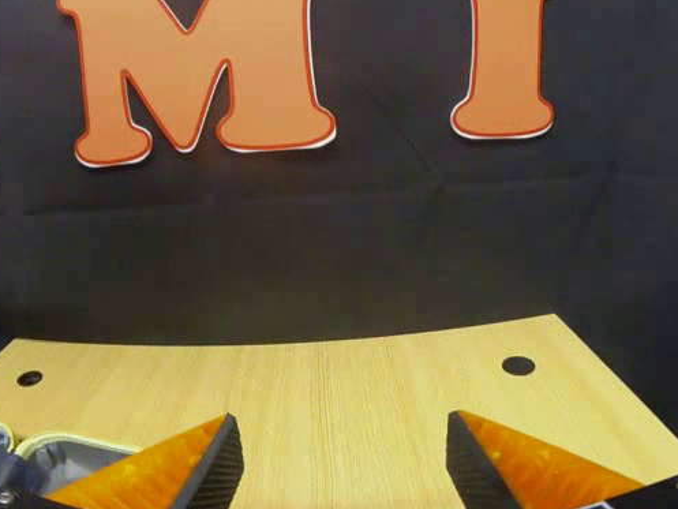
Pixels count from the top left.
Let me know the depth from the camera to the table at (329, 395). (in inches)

24.2

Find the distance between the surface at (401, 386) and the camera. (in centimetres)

61.9

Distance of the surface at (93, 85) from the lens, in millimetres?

477

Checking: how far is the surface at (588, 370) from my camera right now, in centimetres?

58.3

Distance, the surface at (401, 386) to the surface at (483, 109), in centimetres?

46.1

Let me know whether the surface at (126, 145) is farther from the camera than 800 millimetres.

no

